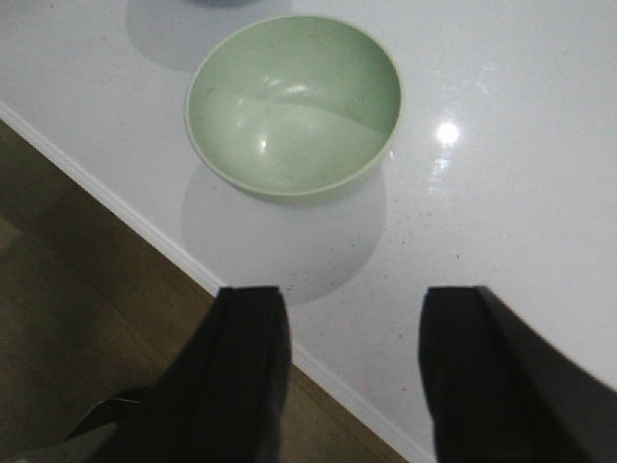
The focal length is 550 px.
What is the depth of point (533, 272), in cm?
34.1
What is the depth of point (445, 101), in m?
0.403
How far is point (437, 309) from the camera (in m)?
0.102
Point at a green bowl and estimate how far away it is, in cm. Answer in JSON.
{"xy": [295, 97], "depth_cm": 40.8}
